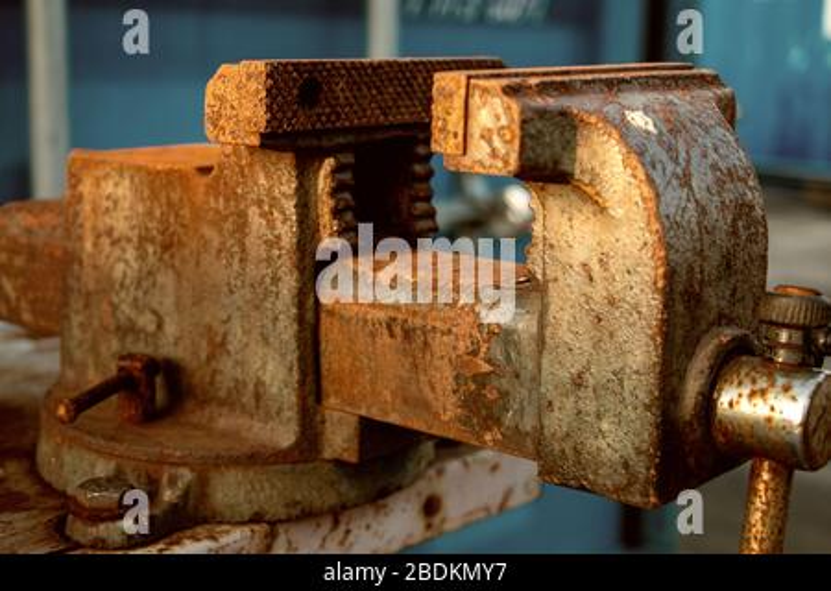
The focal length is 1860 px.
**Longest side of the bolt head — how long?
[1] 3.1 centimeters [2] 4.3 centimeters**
1

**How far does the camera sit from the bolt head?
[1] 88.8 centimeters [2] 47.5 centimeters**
1

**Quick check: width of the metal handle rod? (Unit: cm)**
1.7 centimeters.

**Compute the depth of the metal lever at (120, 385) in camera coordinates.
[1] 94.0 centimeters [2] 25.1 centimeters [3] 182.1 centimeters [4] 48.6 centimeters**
1

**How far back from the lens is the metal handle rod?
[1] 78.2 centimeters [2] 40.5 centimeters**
1

